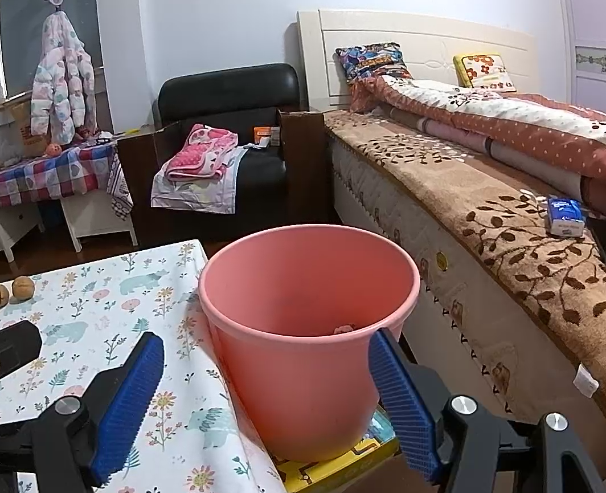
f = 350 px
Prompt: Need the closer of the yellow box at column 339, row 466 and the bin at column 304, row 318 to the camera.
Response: the yellow box

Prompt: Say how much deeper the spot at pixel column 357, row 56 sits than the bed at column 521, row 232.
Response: approx. 50.6 in

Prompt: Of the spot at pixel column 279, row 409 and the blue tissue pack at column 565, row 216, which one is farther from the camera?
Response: the blue tissue pack at column 565, row 216

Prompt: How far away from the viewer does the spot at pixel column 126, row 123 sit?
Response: approx. 72.9 in

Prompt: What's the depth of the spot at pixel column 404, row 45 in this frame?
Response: approx. 70.4 in

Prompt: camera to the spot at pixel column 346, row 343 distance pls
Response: approx. 10.3 in

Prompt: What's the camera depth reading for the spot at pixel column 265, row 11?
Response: approx. 68.9 in

